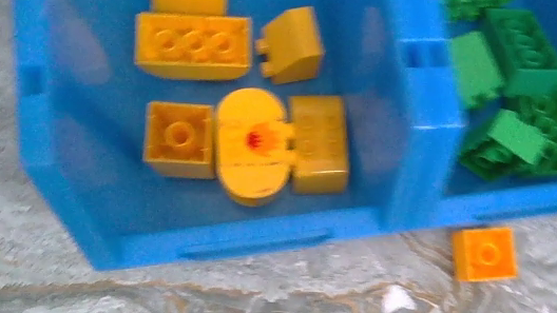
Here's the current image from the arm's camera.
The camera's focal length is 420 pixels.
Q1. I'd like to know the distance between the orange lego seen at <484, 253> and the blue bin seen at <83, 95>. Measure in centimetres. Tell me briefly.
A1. About 23.2 cm.

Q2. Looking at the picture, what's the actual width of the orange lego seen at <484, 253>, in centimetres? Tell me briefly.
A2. Roughly 3.7 cm.

